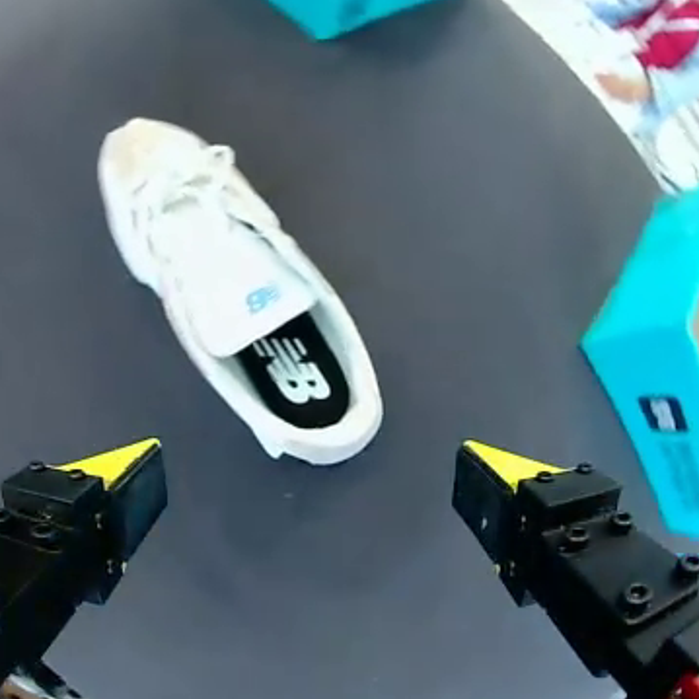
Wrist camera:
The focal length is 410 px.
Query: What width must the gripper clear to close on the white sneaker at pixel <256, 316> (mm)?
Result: 84 mm
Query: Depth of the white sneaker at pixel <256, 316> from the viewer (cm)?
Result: 21.6 cm
